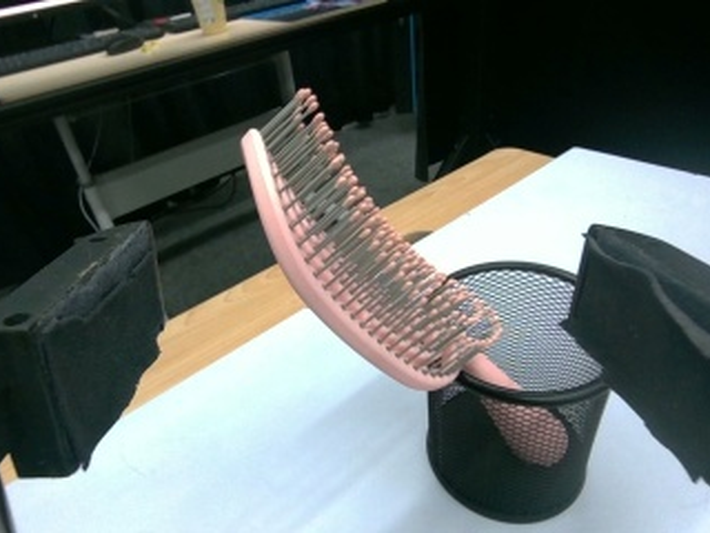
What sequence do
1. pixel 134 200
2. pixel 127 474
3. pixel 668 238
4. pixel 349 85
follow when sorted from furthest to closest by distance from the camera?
pixel 349 85, pixel 134 200, pixel 668 238, pixel 127 474

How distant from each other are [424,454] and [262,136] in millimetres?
207

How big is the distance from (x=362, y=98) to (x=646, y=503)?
7.640ft

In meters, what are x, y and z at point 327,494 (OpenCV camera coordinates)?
(-0.015, 0.123, 0.259)

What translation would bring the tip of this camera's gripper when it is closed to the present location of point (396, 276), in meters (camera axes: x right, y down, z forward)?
(0.008, -0.003, 0.039)

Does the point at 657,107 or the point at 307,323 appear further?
the point at 657,107

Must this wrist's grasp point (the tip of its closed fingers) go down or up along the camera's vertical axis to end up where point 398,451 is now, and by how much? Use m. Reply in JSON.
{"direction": "down", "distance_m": 0.100}

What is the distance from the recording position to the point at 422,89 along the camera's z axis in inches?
57.63

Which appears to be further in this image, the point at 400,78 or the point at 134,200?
the point at 400,78

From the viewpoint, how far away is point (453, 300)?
0.17 meters

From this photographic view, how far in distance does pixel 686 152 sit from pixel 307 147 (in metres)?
1.15

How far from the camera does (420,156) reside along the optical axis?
5.298ft

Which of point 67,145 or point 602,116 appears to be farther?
point 67,145

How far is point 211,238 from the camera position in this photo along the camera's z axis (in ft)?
6.03

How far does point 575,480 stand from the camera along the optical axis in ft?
0.77

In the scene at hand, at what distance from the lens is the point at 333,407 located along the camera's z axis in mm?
307

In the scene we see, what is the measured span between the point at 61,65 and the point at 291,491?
1207 millimetres

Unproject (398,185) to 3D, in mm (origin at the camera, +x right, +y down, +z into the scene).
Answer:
(169, -322, 1921)

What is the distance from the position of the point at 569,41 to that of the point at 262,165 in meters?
1.26

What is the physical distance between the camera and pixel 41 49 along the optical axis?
3.937 feet

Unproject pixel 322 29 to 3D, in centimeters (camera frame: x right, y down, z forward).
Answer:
(-7.6, -55.3, 111.6)

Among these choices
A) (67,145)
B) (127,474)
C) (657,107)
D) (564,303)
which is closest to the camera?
(564,303)

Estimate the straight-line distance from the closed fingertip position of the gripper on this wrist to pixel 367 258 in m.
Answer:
0.03

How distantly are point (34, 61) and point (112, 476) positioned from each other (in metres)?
1.20

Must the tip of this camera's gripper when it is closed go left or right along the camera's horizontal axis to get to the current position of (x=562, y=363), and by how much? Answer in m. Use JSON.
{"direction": "right", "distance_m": 0.091}

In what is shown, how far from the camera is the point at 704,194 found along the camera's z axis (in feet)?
1.53

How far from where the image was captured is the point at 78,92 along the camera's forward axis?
2.752 feet
